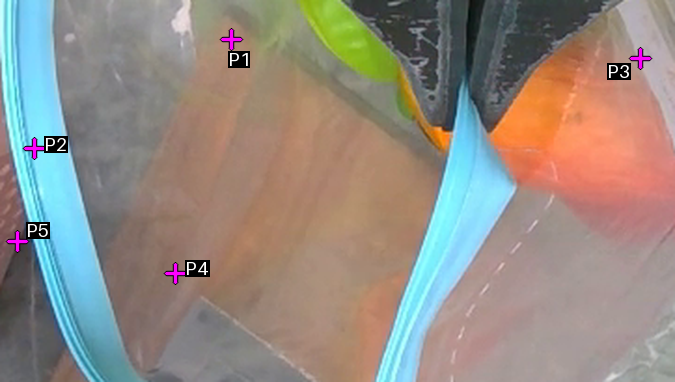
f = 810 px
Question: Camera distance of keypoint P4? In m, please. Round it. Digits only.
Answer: 0.52

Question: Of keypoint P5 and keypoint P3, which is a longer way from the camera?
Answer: keypoint P5

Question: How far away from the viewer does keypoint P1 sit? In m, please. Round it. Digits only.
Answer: 0.43

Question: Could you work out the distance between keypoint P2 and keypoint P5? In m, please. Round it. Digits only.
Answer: 0.39

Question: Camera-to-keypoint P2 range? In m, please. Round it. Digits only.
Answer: 0.20

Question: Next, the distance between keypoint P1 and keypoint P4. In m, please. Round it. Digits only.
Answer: 0.16

